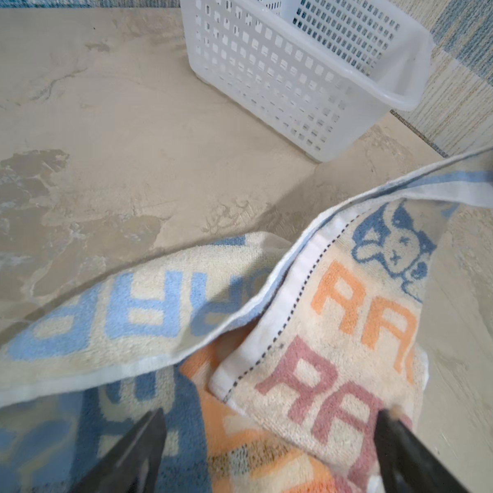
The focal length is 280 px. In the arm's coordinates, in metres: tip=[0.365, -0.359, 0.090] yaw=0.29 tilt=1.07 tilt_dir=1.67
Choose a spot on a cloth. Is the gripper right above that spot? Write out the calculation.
Cloth: at (21, 428)
Where the gripper would land: (227, 409)
Error right in the picture ≈ -0.091 m
Error up in the picture ≈ -0.007 m
Picture right, in the arm's axes = (cos(yaw), sin(yaw)) = (cos(0.29), sin(0.29)) = (0.958, 0.286)
Picture up, in the arm's axes = (-sin(yaw), cos(yaw)) = (-0.286, 0.958)
Move = error right · picture right + error up · picture up = -0.091 · (0.958, 0.286) + (-0.007) · (-0.286, 0.958) = (-0.085, -0.033) m
Target = tip + move = (0.365, -0.359) + (-0.085, -0.033) = (0.280, -0.392) m
Distance to move = √((-0.085)² + (-0.033)²) = 0.091 m
Lined up (within 0.02 m)? 0.091 ≥ 0.02, so no
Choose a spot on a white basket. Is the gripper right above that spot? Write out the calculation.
White basket: at (317, 64)
Where the gripper would land: (227, 409)
Error right in the picture ≈ 0.042 m
Error up in the picture ≈ 0.226 m
Picture right, in the arm's axes = (cos(yaw), sin(yaw)) = (cos(0.29), sin(0.29)) = (0.958, 0.286)
Picture up, in the arm's axes = (-sin(yaw), cos(yaw)) = (-0.286, 0.958)
Move = error right · picture right + error up · picture up = 0.042 · (0.958, 0.286) + 0.226 · (-0.286, 0.958) = (-0.024, 0.229) m
Target = tip + move = (0.365, -0.359) + (-0.024, 0.229) = (0.341, -0.130) m
Distance to move = √((-0.024)² + 0.229²) = 0.230 m
Lined up (within 0.02 m)? 0.230 ≥ 0.02, so no
